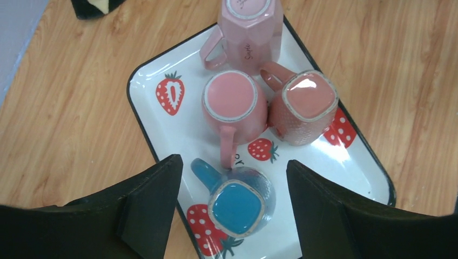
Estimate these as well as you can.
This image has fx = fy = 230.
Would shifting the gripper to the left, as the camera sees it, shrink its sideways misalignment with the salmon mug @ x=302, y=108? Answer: No.
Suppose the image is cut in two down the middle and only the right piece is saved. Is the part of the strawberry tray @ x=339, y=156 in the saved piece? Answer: Yes.
